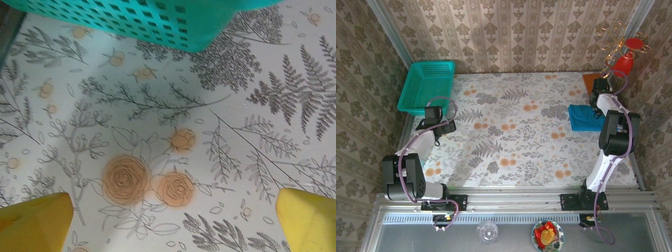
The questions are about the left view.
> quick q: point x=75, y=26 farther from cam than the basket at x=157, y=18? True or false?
True
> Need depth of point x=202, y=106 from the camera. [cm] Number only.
17.2
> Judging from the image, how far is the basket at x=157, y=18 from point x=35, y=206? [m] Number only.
0.118
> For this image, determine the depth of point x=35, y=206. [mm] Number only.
77
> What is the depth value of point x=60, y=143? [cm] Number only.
17.3
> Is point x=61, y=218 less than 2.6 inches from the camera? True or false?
False
